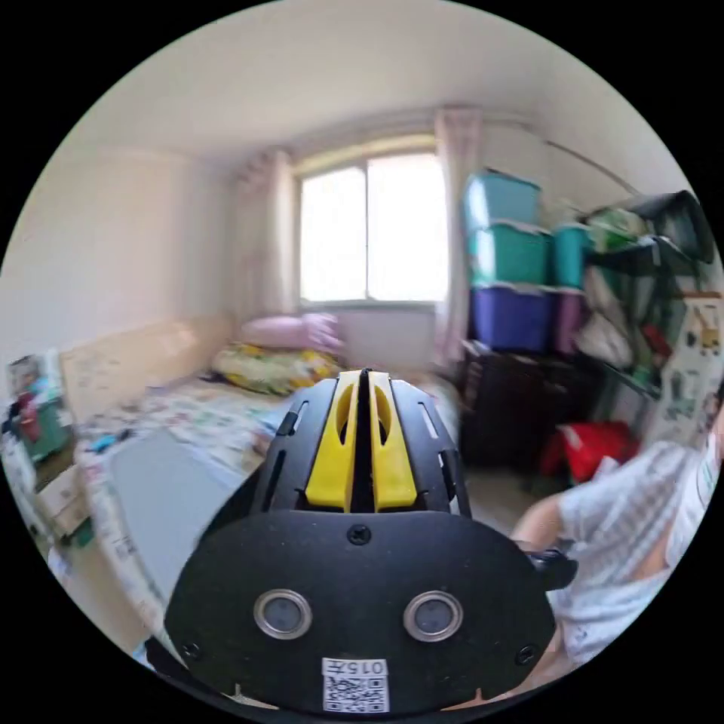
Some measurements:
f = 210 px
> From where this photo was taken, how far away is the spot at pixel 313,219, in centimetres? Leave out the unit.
205.9
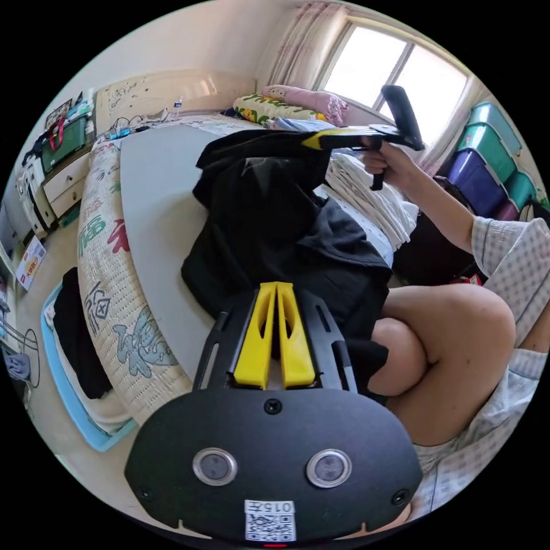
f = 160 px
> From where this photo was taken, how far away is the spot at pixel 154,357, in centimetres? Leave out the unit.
14.5
